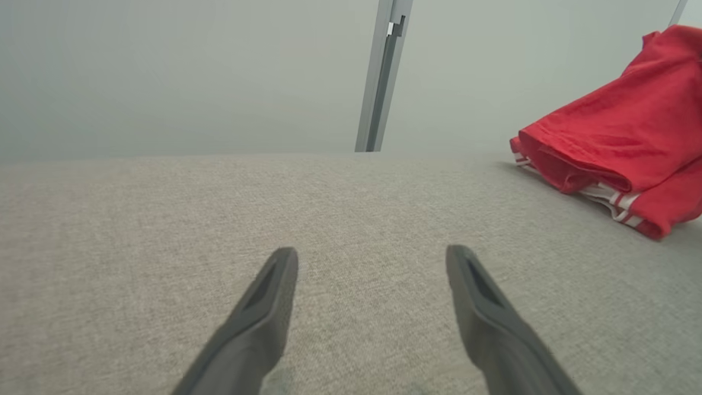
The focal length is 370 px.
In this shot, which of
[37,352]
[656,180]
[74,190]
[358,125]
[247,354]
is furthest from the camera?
[358,125]

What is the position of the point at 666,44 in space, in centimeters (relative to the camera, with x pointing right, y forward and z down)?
(29.9, 33.7, -14.7)

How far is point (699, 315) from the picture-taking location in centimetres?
19.7

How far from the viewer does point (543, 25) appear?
848 millimetres

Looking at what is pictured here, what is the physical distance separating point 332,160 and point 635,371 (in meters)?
0.264

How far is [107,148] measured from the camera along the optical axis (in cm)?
55.0

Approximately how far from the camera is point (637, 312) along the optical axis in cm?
18.7

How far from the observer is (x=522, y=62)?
87.4 cm

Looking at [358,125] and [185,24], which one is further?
[358,125]

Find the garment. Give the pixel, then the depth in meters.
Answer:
[645,130], 0.325 meters

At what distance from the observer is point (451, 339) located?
0.146 m

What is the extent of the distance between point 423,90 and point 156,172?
627 mm

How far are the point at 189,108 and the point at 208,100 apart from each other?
0.094 feet

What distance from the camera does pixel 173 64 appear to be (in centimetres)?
54.6

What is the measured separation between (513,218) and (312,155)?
18.0 centimetres

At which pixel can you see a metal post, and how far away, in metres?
(386, 38), 0.693 metres

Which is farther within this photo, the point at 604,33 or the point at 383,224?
the point at 604,33

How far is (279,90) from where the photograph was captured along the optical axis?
63.5cm

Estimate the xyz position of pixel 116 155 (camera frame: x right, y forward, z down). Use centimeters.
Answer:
(-33.4, 55.8, -5.9)
